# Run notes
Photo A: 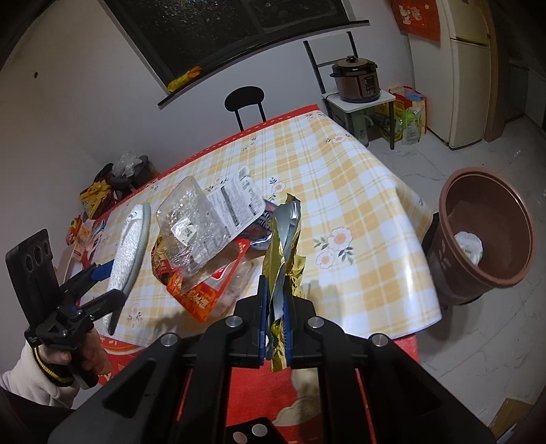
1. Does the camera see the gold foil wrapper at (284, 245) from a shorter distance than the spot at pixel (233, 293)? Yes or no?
yes
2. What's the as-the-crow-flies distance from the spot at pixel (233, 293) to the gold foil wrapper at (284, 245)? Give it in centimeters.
around 23.7 cm
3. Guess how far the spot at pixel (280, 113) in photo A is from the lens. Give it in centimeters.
around 134.4 cm
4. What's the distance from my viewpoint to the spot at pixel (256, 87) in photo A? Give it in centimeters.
around 88.1 cm
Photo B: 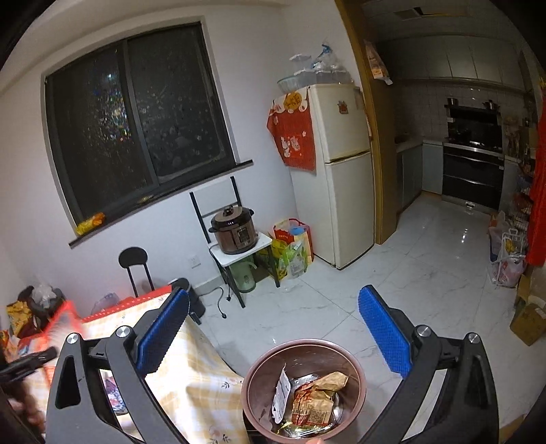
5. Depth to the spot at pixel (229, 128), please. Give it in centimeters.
around 148.3 cm
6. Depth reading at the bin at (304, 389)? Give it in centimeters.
around 39.0 cm
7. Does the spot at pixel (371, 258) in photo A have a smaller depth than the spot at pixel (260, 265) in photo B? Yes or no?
yes
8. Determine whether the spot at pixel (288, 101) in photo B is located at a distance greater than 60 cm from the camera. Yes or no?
yes
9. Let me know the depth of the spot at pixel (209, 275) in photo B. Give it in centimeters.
around 170.0 cm
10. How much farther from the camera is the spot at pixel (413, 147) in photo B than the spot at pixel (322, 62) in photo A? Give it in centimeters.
87.6 cm
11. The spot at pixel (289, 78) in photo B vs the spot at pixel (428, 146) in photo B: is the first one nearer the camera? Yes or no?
yes
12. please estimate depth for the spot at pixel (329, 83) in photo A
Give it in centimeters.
around 119.5 cm
